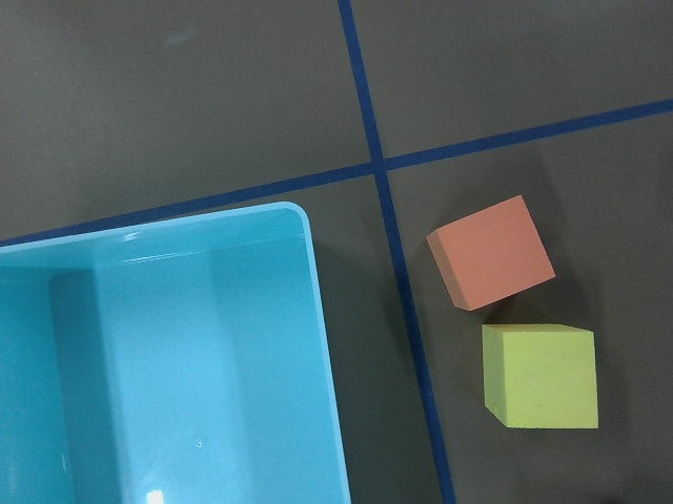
Prompt: In terms of depth, which comes first from the camera: the point at (524, 391) or the point at (330, 252)?
Response: The point at (524, 391)

Prompt: What distance separates the point at (664, 357) from the point at (330, 252), in centimeters?
Response: Approximately 27.5 centimeters

Prompt: Compute the depth of the point at (664, 357) in camera coordinates. Answer in centimeters.
Response: Approximately 38.1 centimeters

Prompt: what is distance of the point at (403, 88) to the camera
Answer in centimeters.
Response: Approximately 40.2 centimeters

